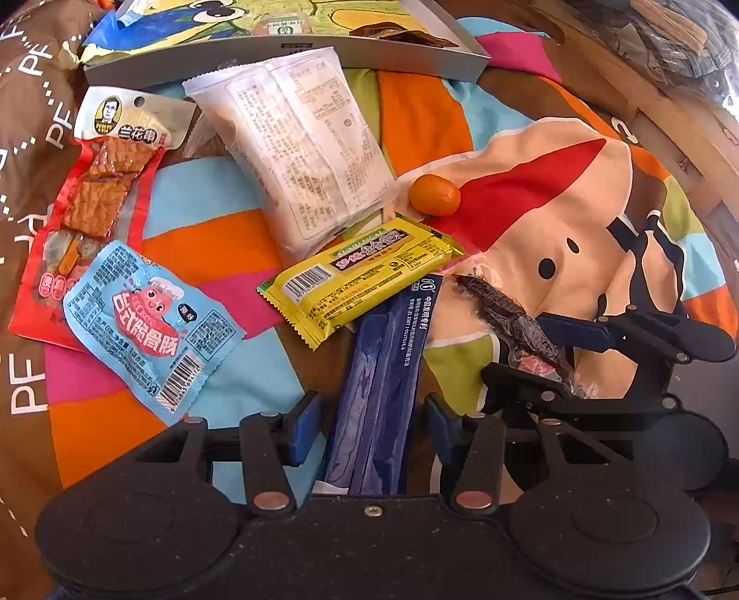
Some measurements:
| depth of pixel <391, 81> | 24.5 centimeters |
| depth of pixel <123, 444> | 12.0 centimeters |
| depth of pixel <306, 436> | 11.7 centimeters |
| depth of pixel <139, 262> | 14.6 centimeters |
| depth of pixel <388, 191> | 22.0 centimeters |
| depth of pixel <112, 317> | 13.4 centimeters |
